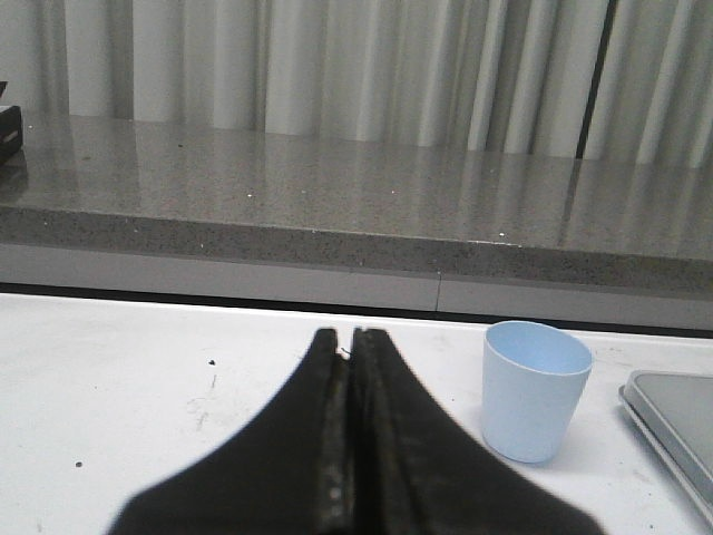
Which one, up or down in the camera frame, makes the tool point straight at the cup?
down

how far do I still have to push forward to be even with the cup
roughly 0.219 m

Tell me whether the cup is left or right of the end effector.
right

